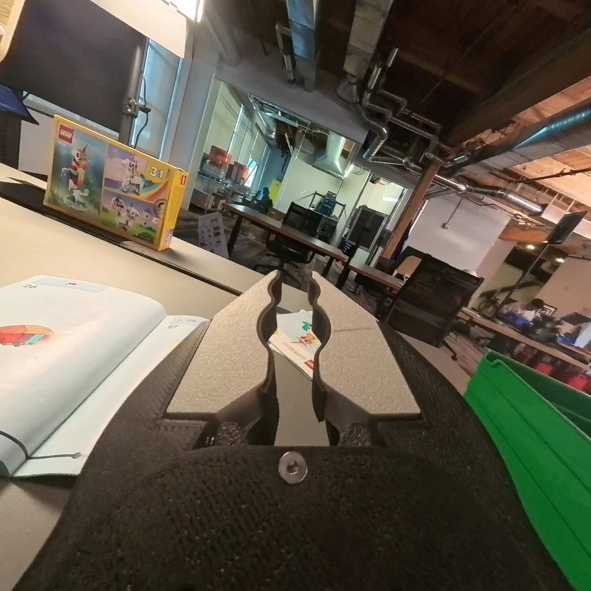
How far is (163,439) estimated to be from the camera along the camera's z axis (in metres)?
0.059

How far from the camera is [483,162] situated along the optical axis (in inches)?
144.50

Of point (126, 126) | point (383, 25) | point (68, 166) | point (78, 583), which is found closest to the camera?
point (78, 583)

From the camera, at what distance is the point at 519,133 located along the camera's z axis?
9.983 feet

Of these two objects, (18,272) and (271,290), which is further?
(18,272)

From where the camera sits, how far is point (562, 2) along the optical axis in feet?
6.429

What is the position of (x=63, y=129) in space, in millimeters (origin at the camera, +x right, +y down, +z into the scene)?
(-356, -255, 381)

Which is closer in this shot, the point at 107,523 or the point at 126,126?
the point at 107,523

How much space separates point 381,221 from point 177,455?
6.841 ft

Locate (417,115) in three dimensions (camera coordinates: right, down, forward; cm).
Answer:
(196.6, -288.5, 398.3)

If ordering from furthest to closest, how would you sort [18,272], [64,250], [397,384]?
[64,250] → [18,272] → [397,384]

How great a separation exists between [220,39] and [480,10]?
3325mm

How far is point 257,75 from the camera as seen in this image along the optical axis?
424.1cm

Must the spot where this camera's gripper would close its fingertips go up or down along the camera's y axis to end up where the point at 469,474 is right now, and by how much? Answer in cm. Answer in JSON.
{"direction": "down", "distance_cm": 5.1}

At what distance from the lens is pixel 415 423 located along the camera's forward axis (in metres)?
0.062

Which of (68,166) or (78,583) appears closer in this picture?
(78,583)

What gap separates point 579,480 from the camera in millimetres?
157

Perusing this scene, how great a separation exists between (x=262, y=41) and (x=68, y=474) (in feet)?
18.326

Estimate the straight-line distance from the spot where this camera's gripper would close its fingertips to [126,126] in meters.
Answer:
0.714

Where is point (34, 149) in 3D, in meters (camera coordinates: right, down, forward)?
(-2.723, -1.526, 2.591)

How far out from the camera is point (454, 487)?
48 mm

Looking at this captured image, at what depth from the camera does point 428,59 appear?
10.049 ft

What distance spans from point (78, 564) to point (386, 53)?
448.8cm

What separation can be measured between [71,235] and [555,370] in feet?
21.752

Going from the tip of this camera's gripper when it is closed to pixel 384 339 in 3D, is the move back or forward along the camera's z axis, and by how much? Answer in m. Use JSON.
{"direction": "back", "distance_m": 0.067}

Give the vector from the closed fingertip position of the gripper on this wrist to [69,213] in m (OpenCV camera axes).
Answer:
(-0.381, -0.124, 0.265)

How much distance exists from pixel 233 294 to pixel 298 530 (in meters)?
0.372
